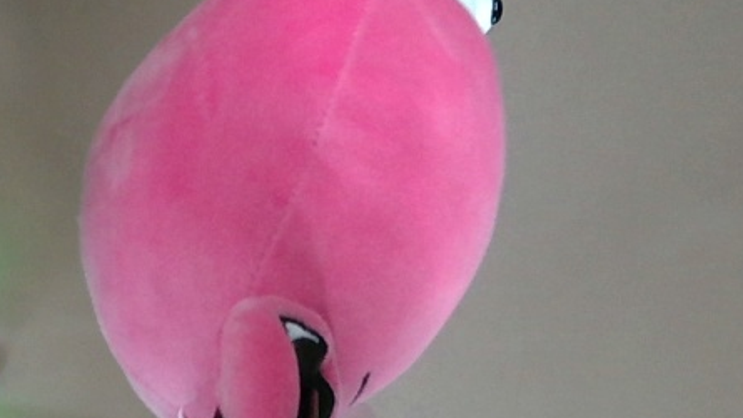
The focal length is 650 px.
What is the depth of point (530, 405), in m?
0.762
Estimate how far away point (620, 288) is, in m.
0.635
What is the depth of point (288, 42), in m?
0.189
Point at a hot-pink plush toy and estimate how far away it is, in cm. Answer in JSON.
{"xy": [294, 173], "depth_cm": 17.6}
